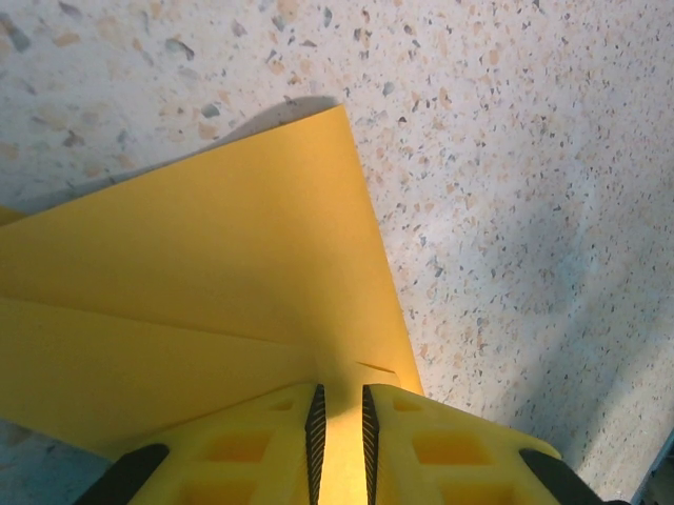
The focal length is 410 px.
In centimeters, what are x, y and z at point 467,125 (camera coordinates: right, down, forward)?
(3.6, -3.5, 11.2)

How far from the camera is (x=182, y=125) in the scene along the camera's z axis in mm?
69

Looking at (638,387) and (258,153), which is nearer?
(258,153)

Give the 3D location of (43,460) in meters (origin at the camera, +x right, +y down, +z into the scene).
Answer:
(-0.047, 0.033, 0.065)

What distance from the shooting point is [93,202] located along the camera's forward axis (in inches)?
2.46

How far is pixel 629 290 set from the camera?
0.204m

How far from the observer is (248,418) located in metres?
0.072

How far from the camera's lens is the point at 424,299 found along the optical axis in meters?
0.113

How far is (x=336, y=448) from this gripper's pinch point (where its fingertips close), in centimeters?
1.6

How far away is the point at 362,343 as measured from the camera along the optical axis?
100mm

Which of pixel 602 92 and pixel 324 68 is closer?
pixel 324 68

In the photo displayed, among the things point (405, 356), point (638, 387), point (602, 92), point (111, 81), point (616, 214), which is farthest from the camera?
point (638, 387)

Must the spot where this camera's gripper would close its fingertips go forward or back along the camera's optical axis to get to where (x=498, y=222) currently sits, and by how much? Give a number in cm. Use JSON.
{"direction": "forward", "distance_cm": 3.5}

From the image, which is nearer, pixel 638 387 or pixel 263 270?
pixel 263 270

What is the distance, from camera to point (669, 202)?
219 mm

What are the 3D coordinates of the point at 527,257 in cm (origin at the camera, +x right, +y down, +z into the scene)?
(6.6, 0.2, 14.1)

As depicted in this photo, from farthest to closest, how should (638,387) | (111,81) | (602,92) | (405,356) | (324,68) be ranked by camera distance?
(638,387), (602,92), (405,356), (324,68), (111,81)

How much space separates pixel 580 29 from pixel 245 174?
13.4cm

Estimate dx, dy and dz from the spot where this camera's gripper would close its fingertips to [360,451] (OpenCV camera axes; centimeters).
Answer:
(0.5, 1.8, 1.3)

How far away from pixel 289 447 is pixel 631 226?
0.658 ft

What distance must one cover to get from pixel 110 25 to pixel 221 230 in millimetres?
36

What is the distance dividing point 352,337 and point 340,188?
0.035 m

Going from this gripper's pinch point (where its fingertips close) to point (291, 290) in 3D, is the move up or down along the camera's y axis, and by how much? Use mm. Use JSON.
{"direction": "up", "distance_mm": 26}

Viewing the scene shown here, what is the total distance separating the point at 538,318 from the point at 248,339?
117 millimetres

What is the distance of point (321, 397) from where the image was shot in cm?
8.4

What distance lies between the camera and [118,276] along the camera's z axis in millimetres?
66

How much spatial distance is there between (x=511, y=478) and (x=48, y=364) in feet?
0.229
